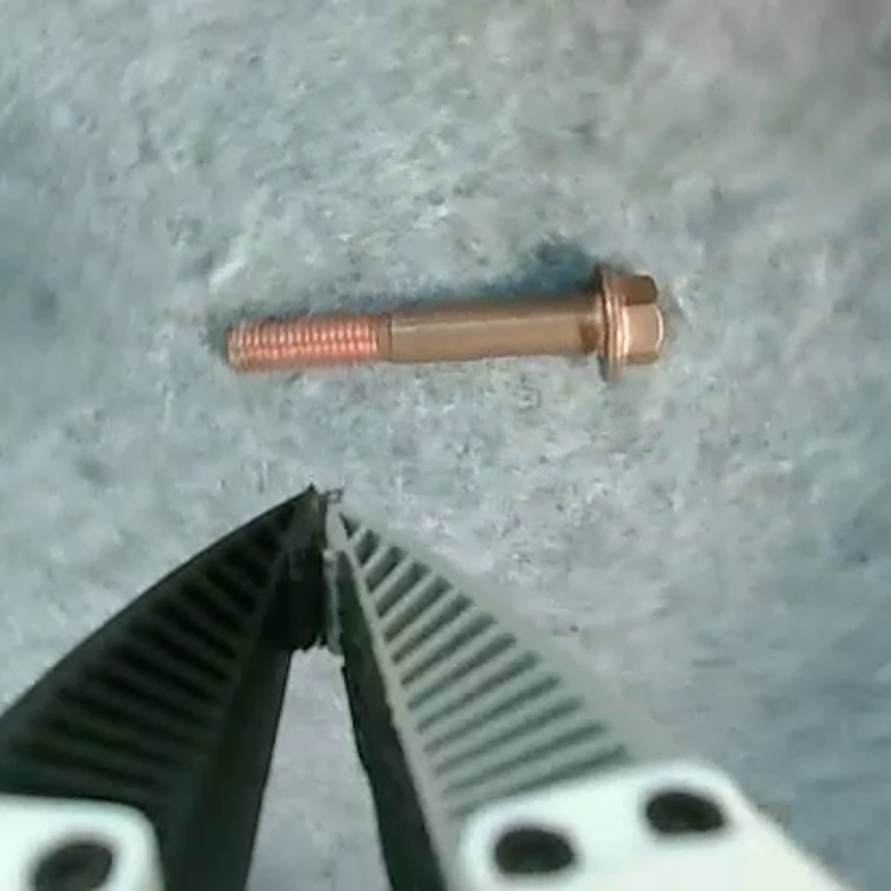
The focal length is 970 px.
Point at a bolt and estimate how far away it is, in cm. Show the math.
Position in the image: (446, 328)
Endpoints: (242, 321), (663, 321)
Size in pixels = 663 - 242 = 421 px
Real size ≈ 7.5 cm
Depth = focal length × real size / size in pixels = 970 × 7.5 / 421 = 17.3 cm
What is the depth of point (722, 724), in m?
0.19
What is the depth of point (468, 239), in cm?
17.1
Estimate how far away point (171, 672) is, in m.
0.10
